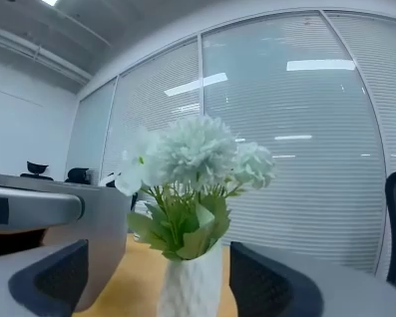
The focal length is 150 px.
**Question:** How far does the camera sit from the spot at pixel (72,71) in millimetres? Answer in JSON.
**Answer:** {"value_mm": 1741}

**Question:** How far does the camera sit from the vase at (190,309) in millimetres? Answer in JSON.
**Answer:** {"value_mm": 113}

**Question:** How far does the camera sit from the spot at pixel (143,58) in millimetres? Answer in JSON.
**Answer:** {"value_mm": 1426}

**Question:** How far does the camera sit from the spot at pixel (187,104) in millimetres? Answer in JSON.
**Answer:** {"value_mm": 1092}

